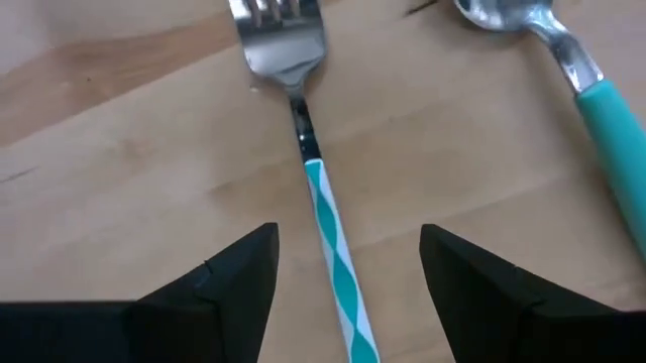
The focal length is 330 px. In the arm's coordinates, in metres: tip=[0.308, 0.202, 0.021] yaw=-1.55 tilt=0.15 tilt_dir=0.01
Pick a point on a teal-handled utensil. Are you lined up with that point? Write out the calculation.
Teal-handled utensil: pixel (501, 15)
Spot straight below the gripper: (350, 219)
Offset right in the picture ≈ 0.050 m
Offset up in the picture ≈ 0.075 m
Picture right, in the arm's axes = (cos(yaw), sin(yaw)) = (cos(-1.55), sin(-1.55)) = (0.021, -1.000)
Picture up, in the arm's axes = (-sin(yaw), cos(yaw)) = (1.000, 0.021)
Move = offset right × picture right + offset up × picture up = 0.050 × (0.021, -1.000) + 0.075 × (1.000, 0.021) = (0.076, -0.048) m
New position = tip + move = (0.308, 0.202) + (0.076, -0.048) = (0.384, 0.154) m
Length of the move = √(0.076² + (-0.048)²) = 0.090 m
Lined up (within 0.02 m)? 0.090 ≥ 0.02, so no
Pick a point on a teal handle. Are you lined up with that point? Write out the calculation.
Teal handle: pixel (350, 308)
Spot straight below the gripper: (350, 219)
Offset right in the picture ≈ 0.000 m
Offset up in the picture ≈ -0.038 m
Picture right, in the arm's axes = (cos(yaw), sin(yaw)) = (cos(-1.55), sin(-1.55)) = (0.021, -1.000)
Picture up, in the arm's axes = (-sin(yaw), cos(yaw)) = (1.000, 0.021)
Move = offset right × picture right + offset up × picture up = 0.000 × (0.021, -1.000) + (-0.038) × (1.000, 0.021) = (-0.038, -0.001) m
New position = tip + move = (0.308, 0.202) + (-0.038, -0.001) = (0.270, 0.201) m
Length of the move = √((-0.038)² + (-0.001)²) = 0.038 m
Lined up (within 0.02 m)? 0.038 ≥ 0.02, so no
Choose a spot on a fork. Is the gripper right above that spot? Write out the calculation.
Fork: pixel (279, 24)
Spot straight below the gripper: (350, 219)
Offset right in the picture ≈ -0.026 m
Offset up in the picture ≈ 0.074 m
Picture right, in the arm's axes = (cos(yaw), sin(yaw)) = (cos(-1.55), sin(-1.55)) = (0.021, -1.000)
Picture up, in the arm's axes = (-sin(yaw), cos(yaw)) = (1.000, 0.021)
Move = offset right × picture right + offset up × picture up = -0.026 × (0.021, -1.000) + 0.074 × (1.000, 0.021) = (0.073, 0.028) m
New position = tip + move = (0.308, 0.202) + (0.073, 0.028) = (0.381, 0.230) m
Length of the move = √(0.073² + 0.028²) = 0.078 m
Lined up (within 0.02 m)? 0.078 ≥ 0.02, so no
